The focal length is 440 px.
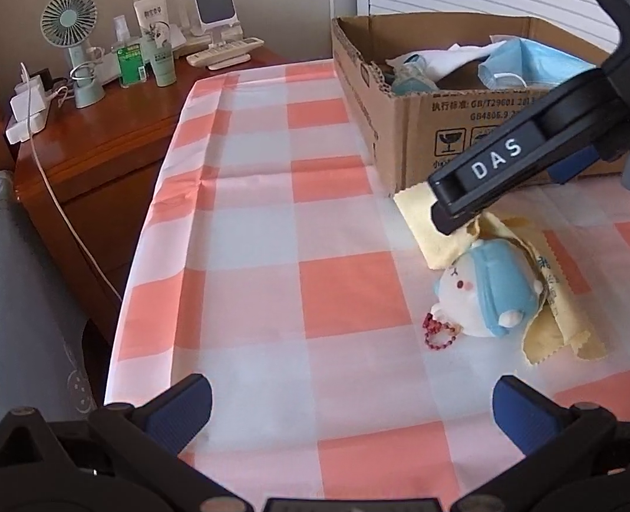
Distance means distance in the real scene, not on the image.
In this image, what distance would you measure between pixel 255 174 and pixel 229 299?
0.119 m

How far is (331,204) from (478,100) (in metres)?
0.119

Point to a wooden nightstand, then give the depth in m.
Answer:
(116,145), 0.544 m

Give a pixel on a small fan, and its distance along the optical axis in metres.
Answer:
(72, 39), 0.596 metres

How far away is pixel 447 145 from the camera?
261 mm

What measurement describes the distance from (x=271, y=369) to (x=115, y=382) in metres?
0.088

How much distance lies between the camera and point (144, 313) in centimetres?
24.3

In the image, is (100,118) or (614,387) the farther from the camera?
(100,118)

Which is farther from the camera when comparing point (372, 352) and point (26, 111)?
point (26, 111)

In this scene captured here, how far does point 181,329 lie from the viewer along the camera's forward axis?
22.6 centimetres

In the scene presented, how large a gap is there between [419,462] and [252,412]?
7.8cm

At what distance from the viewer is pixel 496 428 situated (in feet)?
0.561

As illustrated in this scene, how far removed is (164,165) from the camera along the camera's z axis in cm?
37.2

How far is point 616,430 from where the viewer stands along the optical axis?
7.4 centimetres

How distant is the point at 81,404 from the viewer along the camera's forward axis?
48.6 centimetres

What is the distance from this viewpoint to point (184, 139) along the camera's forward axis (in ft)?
1.289

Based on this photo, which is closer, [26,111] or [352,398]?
[352,398]

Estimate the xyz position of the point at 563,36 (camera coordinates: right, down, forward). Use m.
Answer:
(0.267, -0.249, 0.385)

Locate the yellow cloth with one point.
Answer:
(431, 227)

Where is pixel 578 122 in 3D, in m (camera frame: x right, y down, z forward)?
(0.089, -0.047, 0.126)
